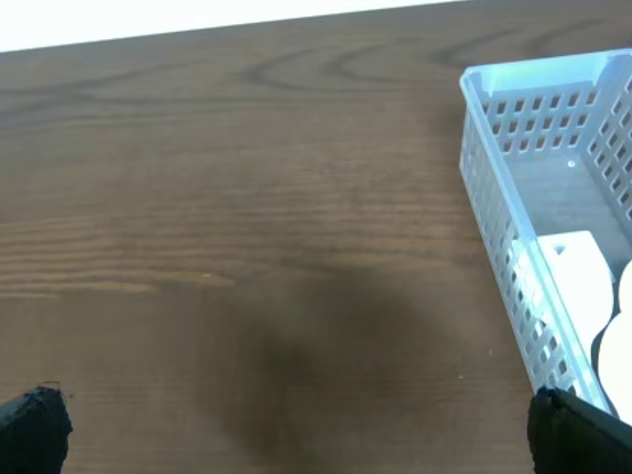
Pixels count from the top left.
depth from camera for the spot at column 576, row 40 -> Approximately 51.2 cm.
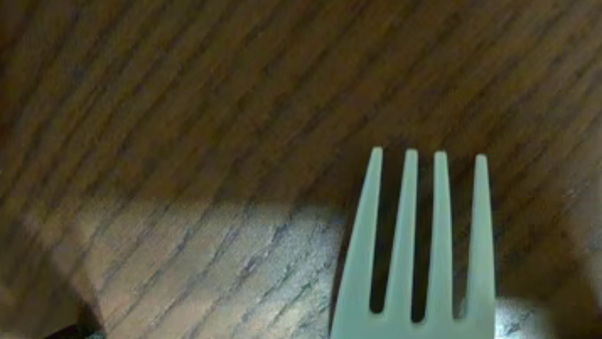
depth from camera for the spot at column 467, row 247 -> Approximately 8.4 cm.
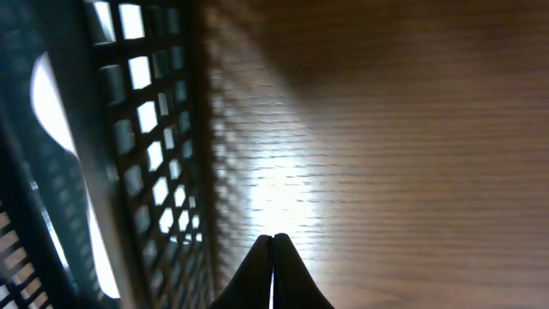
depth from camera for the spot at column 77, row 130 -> Approximately 6.5 cm.
